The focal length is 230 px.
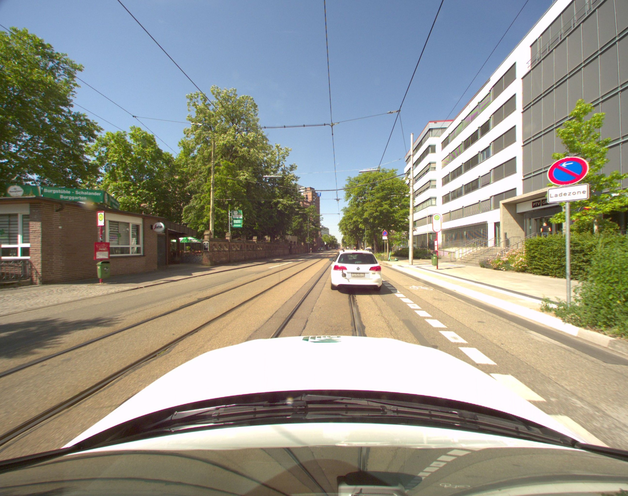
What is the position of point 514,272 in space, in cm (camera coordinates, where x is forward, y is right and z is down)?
(1258, 1048, 138)

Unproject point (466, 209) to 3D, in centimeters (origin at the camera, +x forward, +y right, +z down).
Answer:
(3291, 2076, -509)

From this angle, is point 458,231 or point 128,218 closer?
point 128,218

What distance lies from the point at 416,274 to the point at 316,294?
8311 millimetres

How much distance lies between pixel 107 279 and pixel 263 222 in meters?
27.0

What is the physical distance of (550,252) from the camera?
10450 mm

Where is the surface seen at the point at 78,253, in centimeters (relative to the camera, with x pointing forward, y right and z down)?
(1063, -1084, 31)

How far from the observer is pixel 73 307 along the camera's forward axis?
6297 millimetres

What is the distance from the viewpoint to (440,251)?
31.4 metres

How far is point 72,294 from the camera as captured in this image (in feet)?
26.6

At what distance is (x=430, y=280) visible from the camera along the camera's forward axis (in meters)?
11.3

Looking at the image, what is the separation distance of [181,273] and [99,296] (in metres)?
6.02

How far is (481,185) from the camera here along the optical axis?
2952 centimetres

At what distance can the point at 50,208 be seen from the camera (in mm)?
9584

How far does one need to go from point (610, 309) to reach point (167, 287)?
12.2 meters

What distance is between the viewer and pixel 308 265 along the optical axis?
21144 mm

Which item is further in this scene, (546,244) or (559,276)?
(546,244)

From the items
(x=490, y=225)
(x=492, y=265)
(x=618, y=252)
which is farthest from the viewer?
(x=490, y=225)

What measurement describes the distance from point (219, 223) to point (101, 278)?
15.3 meters

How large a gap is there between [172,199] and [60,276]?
4207 cm

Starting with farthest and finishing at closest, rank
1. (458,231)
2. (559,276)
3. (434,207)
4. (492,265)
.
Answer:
(434,207)
(458,231)
(492,265)
(559,276)

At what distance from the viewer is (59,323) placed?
4.94m

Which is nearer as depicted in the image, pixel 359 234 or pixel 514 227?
pixel 514 227
